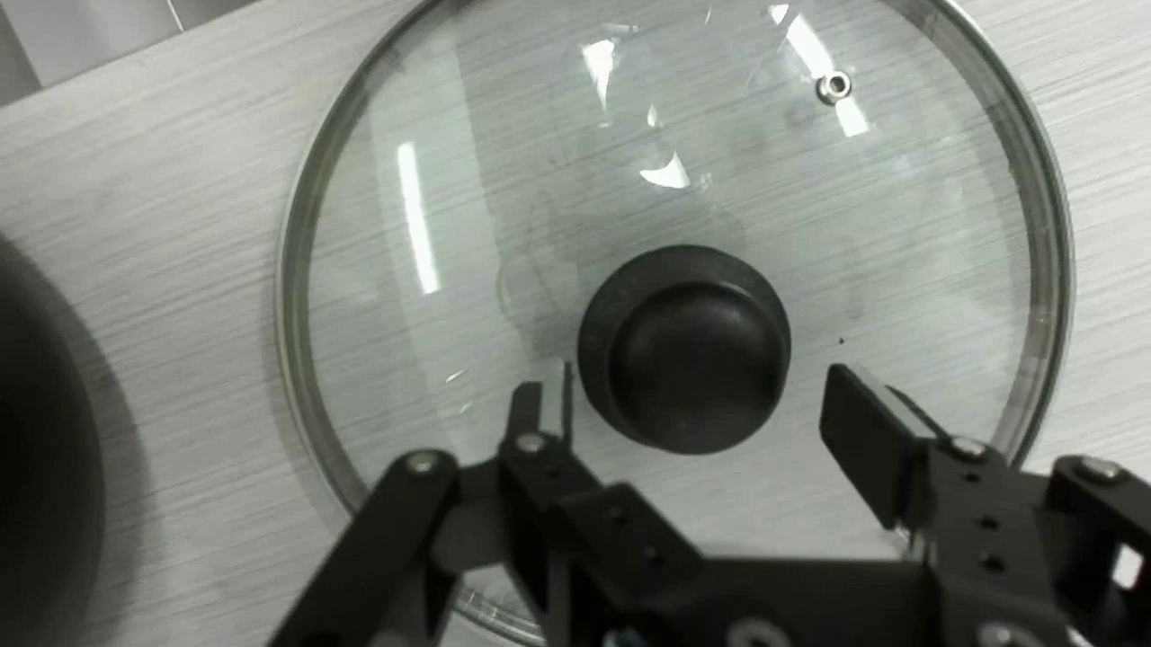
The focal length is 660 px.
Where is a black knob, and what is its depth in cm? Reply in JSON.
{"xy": [685, 333], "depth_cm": 17.2}
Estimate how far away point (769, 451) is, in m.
0.231
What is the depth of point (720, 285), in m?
0.174
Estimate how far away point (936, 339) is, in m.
0.222
